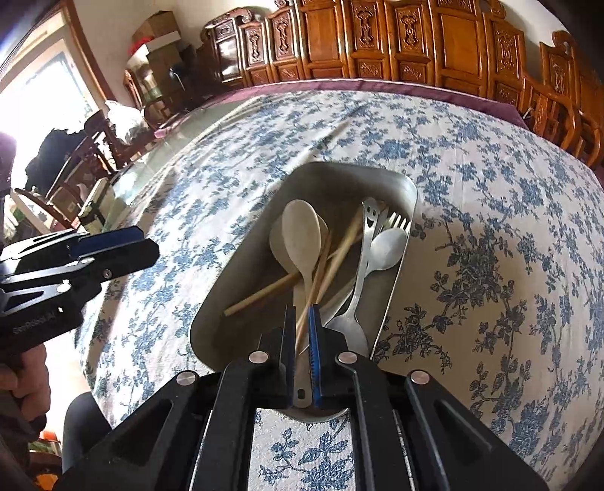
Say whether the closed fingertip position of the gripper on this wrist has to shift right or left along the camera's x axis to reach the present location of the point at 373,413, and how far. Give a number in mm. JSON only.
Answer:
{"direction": "right", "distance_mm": 20}

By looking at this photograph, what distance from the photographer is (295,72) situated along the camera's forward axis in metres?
1.033

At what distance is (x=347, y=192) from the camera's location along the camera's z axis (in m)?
0.233

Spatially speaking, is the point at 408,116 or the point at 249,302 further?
the point at 408,116

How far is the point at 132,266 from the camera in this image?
111 millimetres

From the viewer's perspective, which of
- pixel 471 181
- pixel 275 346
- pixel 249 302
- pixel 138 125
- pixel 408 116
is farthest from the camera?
pixel 138 125

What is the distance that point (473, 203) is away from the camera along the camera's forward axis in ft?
0.707

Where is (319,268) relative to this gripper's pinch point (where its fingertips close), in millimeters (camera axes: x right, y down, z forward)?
(15, -26, 60)

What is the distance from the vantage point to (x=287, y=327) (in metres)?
0.098

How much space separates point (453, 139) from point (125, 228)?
1.481 feet

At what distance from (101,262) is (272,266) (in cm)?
14.4

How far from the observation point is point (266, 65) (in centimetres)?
106.6

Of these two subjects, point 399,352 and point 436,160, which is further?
point 436,160

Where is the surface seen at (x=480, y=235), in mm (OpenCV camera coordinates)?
(190, -20, 191)

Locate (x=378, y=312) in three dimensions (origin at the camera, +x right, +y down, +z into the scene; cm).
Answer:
(6.3, 4.6, 17.7)

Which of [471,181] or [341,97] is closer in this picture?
[471,181]

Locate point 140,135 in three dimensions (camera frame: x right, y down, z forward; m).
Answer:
(-1.175, -0.877, 1.245)

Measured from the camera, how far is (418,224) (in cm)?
21.8

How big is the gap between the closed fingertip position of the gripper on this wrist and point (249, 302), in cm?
6.9

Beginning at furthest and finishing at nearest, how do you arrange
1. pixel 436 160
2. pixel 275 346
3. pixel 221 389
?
pixel 436 160 > pixel 275 346 > pixel 221 389

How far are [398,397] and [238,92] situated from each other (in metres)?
1.603

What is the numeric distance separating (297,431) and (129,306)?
259 millimetres

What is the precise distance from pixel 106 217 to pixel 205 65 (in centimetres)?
156.9

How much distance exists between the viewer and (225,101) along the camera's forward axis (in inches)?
43.49

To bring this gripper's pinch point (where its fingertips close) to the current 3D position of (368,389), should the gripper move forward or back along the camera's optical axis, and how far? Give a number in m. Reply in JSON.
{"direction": "back", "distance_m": 0.067}

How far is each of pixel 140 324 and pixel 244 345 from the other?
15.3 cm

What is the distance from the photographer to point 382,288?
0.613ft
